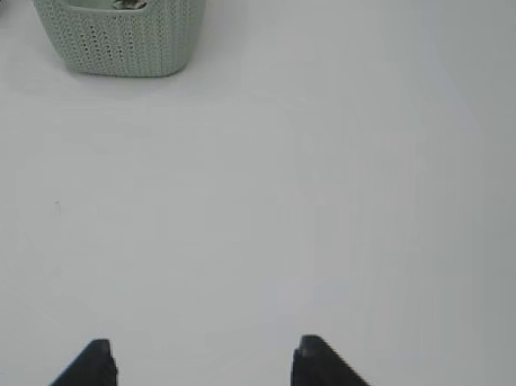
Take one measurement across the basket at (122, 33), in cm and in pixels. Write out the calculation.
True size ≈ 13.7 cm
Opposite edges: (46, 33), (199, 33)
Size in the image = 199 − 46 = 153 px
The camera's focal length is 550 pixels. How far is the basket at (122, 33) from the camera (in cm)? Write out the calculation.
Depth = focal length × true size / size in the image = 550 × 13.7 / 153 = 49.2 cm
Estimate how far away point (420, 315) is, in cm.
37.3
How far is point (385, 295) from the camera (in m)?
0.38
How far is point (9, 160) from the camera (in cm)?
46.2
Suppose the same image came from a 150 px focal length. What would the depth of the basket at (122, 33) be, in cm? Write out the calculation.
Depth = focal length × true size / size in the image = 150 × 13.7 / 153 = 13.4 cm
